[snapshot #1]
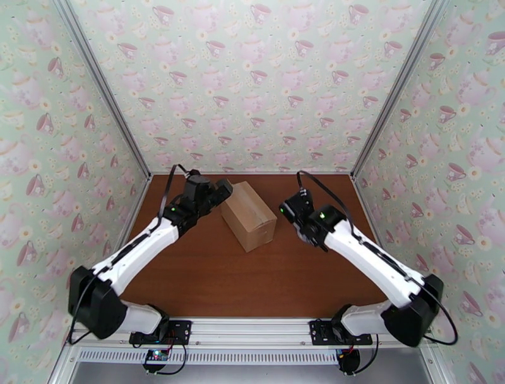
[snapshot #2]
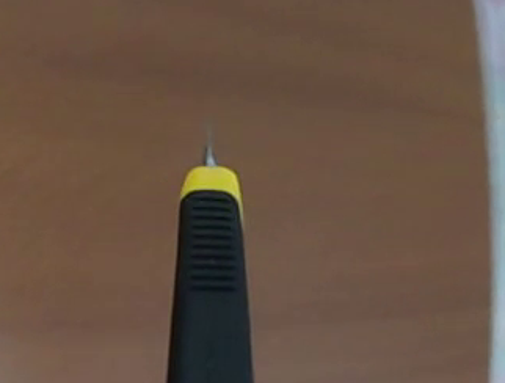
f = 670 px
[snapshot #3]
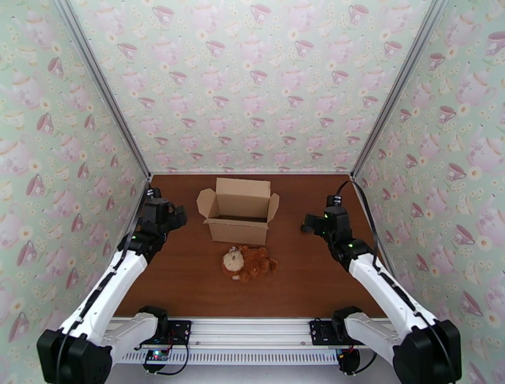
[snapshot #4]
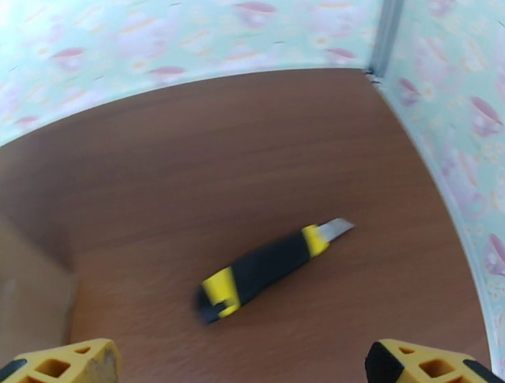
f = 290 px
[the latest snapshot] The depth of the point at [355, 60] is 19.7 in.
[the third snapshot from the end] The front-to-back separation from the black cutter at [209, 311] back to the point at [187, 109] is 9.2 in.
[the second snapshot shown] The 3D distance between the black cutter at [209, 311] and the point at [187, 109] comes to 9.6 in.
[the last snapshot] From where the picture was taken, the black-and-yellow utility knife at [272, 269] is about 10.2 in away.
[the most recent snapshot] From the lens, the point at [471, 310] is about 9.2 in away.
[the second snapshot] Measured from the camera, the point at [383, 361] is 15.1 in away.
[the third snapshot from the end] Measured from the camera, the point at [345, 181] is 15.0 in away.
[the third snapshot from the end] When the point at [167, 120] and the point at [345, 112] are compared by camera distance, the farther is the point at [345, 112].
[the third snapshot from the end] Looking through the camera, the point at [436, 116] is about 16.6 in away.
